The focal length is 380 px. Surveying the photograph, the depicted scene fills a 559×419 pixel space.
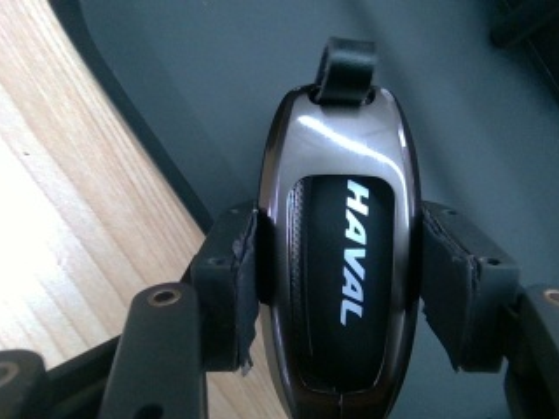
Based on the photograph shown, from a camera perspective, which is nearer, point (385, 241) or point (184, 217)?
point (385, 241)

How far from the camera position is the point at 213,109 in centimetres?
14.8

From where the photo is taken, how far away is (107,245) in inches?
5.74

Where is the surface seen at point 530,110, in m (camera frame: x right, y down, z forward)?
(0.105, -0.042, 0.152)

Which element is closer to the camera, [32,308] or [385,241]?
[385,241]

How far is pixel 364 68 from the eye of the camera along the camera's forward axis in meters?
0.08

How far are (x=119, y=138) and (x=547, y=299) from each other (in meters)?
0.14

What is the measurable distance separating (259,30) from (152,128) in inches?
2.21

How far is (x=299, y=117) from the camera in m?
0.09

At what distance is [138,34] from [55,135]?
0.05 metres

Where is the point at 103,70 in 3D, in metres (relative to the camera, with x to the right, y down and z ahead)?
(-0.066, -0.052, 0.146)

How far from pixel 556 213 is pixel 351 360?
0.406 feet

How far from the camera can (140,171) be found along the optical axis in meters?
0.15

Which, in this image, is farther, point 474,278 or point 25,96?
point 25,96

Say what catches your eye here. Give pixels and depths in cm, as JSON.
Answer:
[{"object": "glossy dark car key fob", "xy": [338, 262], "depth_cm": 8.7}]

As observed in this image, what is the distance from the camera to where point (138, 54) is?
5.79 inches

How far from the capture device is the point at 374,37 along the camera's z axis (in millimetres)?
150

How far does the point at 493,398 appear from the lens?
0.508 ft
